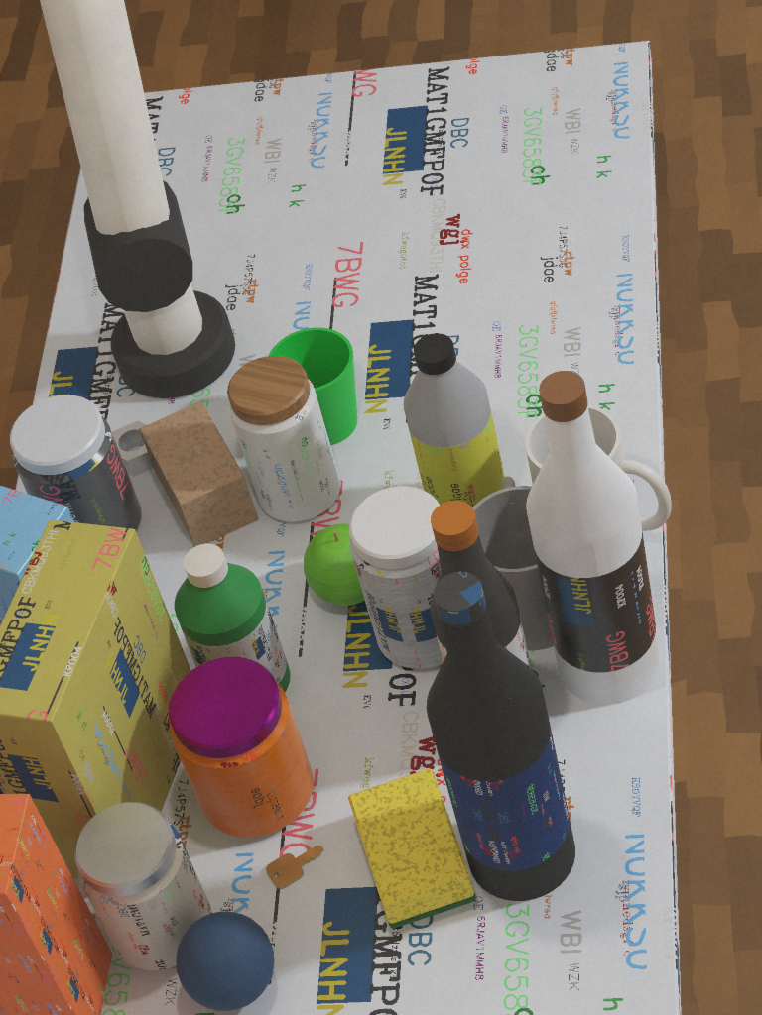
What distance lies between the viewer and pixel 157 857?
1.564 metres

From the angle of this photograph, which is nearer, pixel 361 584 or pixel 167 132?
pixel 361 584

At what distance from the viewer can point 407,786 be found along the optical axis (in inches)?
65.48

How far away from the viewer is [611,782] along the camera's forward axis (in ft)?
5.497

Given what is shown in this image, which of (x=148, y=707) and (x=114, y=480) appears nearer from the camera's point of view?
(x=148, y=707)

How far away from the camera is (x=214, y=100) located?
225.2 centimetres

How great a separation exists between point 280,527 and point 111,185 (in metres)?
0.302

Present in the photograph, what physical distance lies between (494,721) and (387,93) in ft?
2.971

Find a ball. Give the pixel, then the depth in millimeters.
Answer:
[224,960], 1565 millimeters

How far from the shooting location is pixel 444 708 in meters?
1.488

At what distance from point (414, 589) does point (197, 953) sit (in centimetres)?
30.5

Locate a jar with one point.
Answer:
[74,462]

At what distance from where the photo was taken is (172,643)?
5.626 feet

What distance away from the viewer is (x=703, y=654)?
8.220 ft

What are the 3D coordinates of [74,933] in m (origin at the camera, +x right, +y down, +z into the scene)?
(-0.205, 0.286, 1.579)

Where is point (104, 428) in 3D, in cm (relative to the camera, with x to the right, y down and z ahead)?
(-21.6, -6.2, 184.0)

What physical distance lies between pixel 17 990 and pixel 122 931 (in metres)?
0.085

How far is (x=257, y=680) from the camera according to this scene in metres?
1.644

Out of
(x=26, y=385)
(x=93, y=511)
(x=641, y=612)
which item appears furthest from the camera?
(x=26, y=385)
